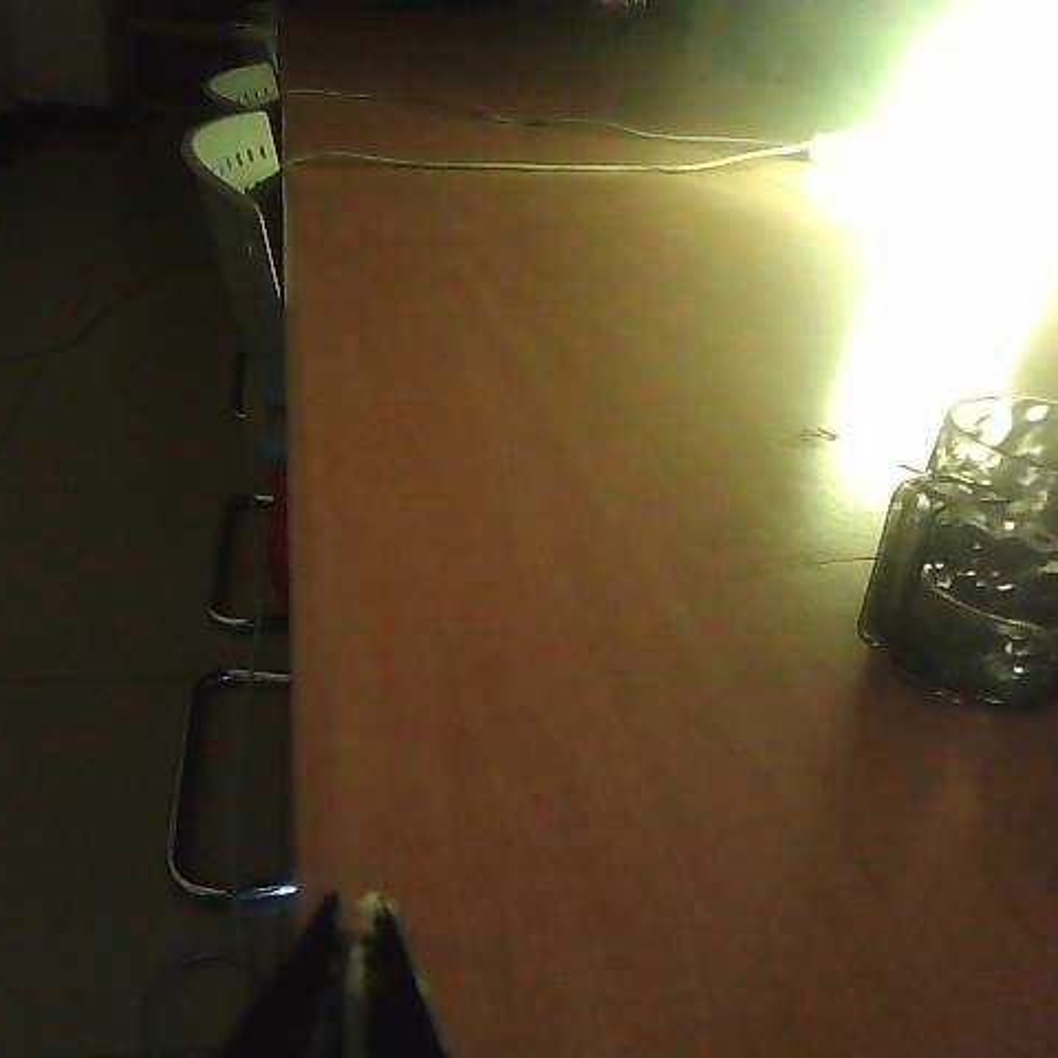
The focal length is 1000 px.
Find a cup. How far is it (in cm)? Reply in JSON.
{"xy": [1003, 558], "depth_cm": 35.0}
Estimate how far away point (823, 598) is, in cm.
43.6
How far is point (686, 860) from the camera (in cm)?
29.7
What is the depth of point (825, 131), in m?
1.773
